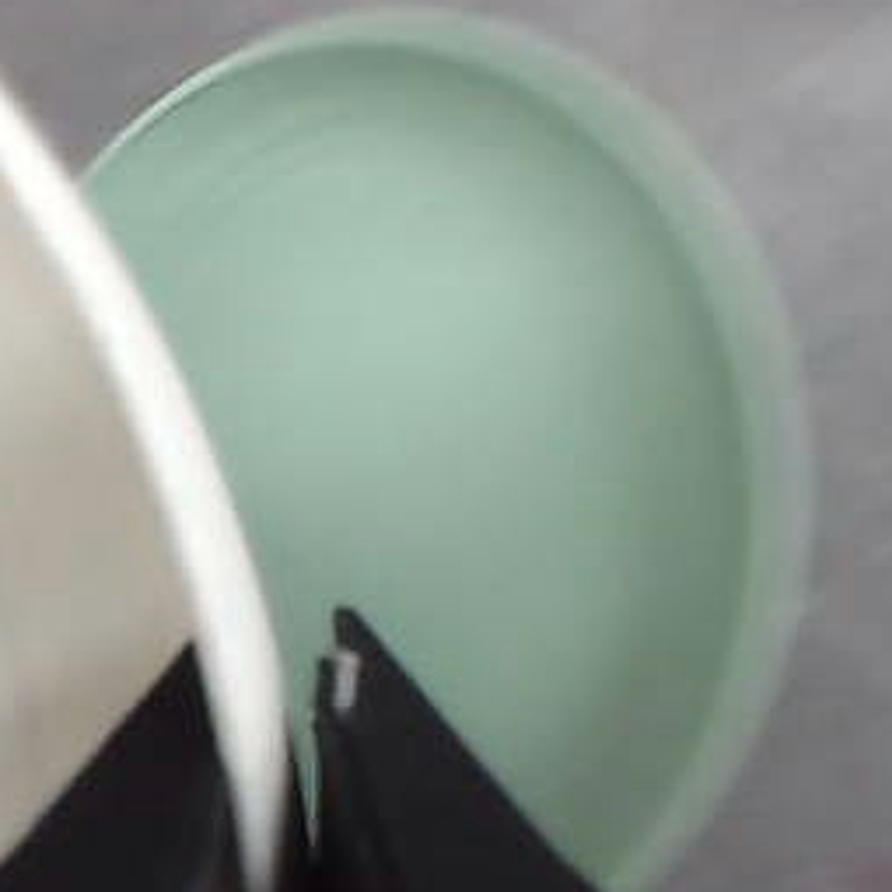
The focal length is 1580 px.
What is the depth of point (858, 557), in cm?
49.4
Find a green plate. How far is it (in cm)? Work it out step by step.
Position in the image: (473, 323)
Endpoints: (345, 18), (671, 855)
Apparent size = √((671 - 345)² + (855 - 18)²) = 898 px
Real size ≈ 18.8 cm
Depth = focal length · real size / apparent size = 1580 · 18.8 / 898 = 33.1 cm
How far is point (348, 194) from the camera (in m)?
0.371
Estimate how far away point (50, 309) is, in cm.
14.9
